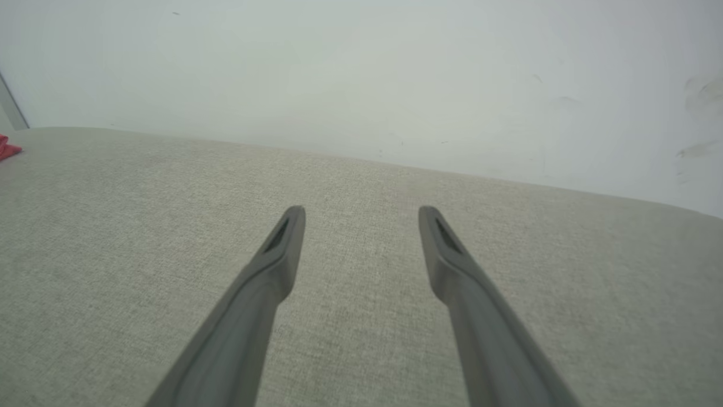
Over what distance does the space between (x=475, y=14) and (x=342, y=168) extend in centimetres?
29.1

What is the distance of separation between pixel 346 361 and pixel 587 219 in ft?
0.860

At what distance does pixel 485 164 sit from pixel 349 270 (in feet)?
1.278

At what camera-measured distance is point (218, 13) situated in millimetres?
466

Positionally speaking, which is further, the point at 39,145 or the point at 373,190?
the point at 39,145

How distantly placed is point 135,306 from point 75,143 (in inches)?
14.60

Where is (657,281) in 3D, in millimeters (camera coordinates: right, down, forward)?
(220, 58, 205)

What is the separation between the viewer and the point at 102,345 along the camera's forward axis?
0.482 ft

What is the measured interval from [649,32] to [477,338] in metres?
0.522

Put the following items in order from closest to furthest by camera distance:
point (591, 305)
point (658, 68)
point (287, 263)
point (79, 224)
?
point (287, 263)
point (591, 305)
point (79, 224)
point (658, 68)

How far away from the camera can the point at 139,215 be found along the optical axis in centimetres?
23.6

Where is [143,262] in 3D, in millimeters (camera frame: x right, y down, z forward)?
(-150, 41, 193)

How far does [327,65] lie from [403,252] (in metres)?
0.380

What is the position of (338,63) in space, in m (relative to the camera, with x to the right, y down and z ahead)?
(-0.037, -0.230, 0.464)

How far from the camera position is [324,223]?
0.781ft

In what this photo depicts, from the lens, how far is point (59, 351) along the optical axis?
14.2cm

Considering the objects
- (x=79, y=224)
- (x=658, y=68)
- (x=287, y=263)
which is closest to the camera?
(x=287, y=263)

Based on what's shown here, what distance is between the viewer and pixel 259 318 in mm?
69

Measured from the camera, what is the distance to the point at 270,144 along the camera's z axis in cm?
57.2

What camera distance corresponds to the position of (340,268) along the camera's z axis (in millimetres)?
198

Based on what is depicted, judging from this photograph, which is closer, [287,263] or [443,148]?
[287,263]

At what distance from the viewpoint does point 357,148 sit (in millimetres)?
535

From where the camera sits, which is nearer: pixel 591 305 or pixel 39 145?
pixel 591 305
